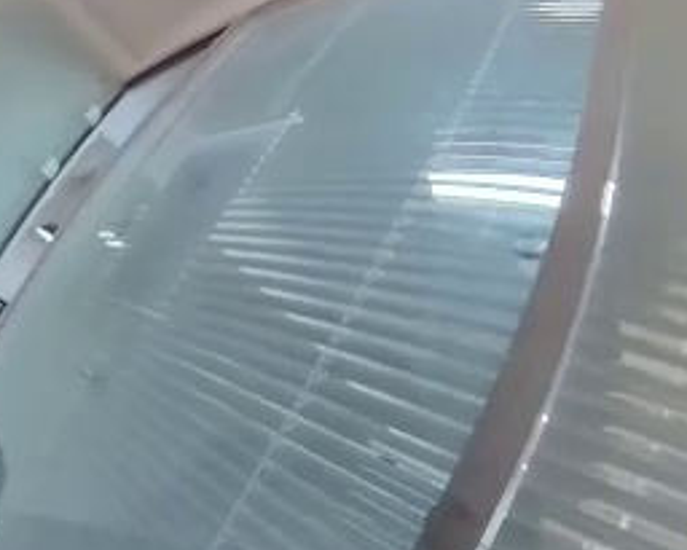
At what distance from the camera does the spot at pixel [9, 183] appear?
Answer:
1.425 metres
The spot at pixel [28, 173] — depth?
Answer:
1.488 metres
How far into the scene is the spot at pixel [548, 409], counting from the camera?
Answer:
0.235 metres
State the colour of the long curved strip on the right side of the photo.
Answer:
The curved strip is a dull brown.
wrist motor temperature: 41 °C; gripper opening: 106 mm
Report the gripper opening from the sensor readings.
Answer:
The gripper opening reads 106 mm.
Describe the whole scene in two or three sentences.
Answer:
A large, smooth, glossy surface fills most of the view, tilted at an angle and covered in rows of striped light reflections. A darker brownish strip curves down its right side, with another surface showing more light streaks beyond it. The image is soft and slightly blurry.
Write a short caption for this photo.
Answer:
Striped reflections on a glossy surface
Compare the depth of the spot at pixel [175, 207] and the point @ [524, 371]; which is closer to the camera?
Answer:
The point @ [524, 371]
